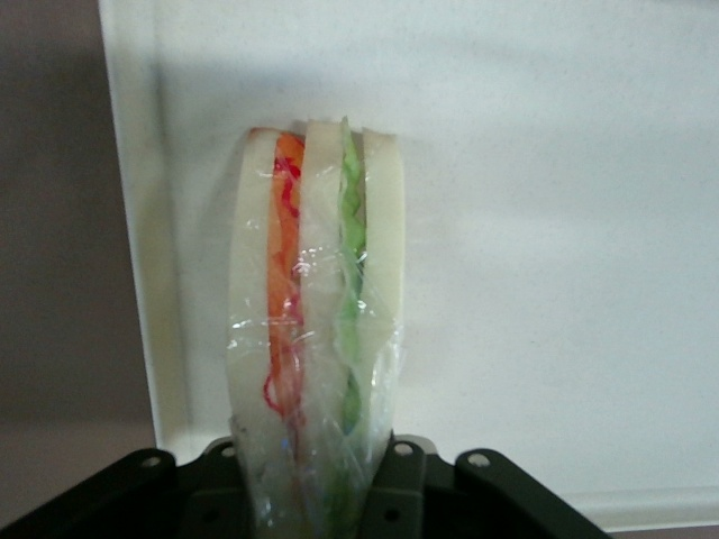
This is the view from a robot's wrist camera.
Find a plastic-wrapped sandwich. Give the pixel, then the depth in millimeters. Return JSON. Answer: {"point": [314, 326], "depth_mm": 104}
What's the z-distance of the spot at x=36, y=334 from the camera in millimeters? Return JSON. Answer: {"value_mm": 168}
